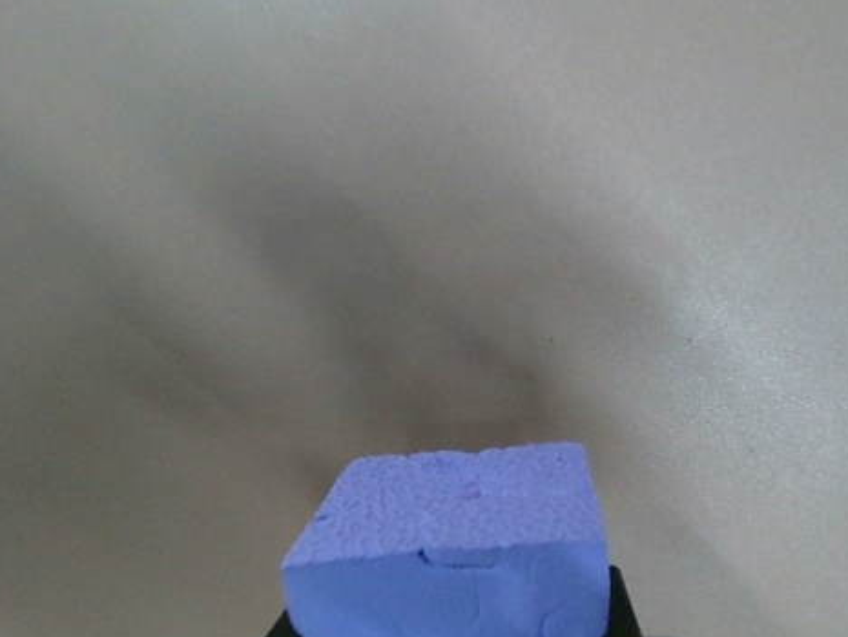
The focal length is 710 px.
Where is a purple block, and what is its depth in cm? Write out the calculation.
Location: (445, 577)
Edges: (289, 608), (606, 608)
Apparent size = 606 - 289 = 317 px
Physical size ≈ 5.6 cm
Depth = focal length · physical size / apparent size = 710 · 5.6 / 317 = 12.5 cm
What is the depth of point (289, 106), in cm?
23.5
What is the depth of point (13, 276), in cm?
25.0
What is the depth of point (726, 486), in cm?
23.0
